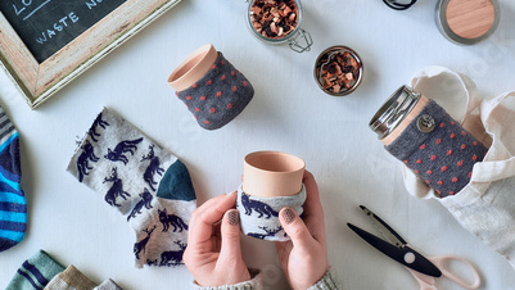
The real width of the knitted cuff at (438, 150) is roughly 9.1 centimetres.
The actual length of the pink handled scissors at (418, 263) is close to 17.5 centimetres.
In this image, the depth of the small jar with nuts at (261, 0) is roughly 79.2 centimetres.
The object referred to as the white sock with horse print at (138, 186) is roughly 21.0 centimetres long.
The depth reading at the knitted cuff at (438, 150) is 72.7 centimetres.
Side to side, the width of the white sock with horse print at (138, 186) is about 10.3 centimetres.
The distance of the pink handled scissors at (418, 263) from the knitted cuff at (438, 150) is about 15.0 centimetres.
